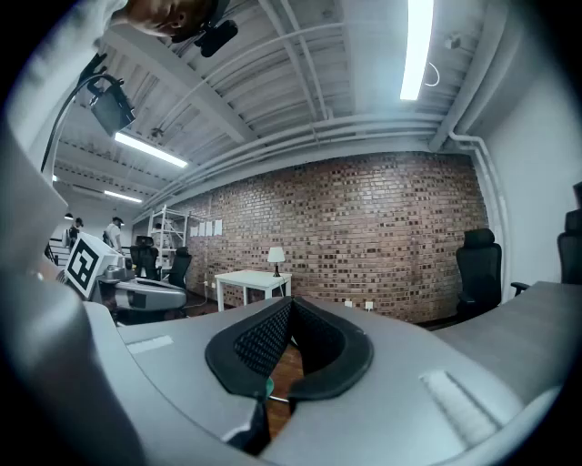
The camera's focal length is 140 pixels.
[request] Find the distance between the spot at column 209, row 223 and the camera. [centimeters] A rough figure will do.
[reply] 254
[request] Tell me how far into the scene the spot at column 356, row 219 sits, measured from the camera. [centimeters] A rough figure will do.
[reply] 163
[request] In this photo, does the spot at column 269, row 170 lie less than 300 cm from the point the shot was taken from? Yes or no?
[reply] yes
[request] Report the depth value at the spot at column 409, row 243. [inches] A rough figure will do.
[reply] 54
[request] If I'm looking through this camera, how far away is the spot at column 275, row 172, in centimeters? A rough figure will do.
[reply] 214
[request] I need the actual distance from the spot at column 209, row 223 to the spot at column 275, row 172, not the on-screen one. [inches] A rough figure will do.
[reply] 66
